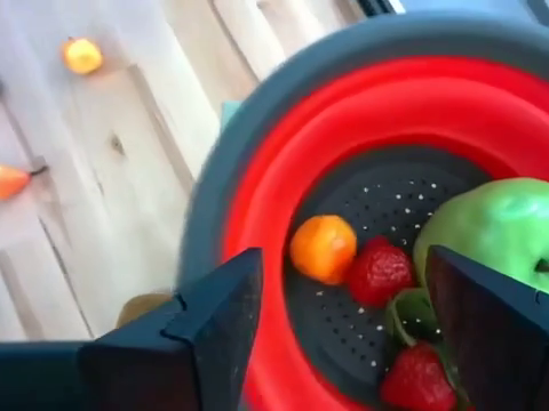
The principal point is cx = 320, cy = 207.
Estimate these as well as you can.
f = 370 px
Give three numbers, x, y, z, in centimeters: the position of the green apple relative to the camera, with axes x right, y down, z forward.
Answer:
7.3, 1.5, 13.3
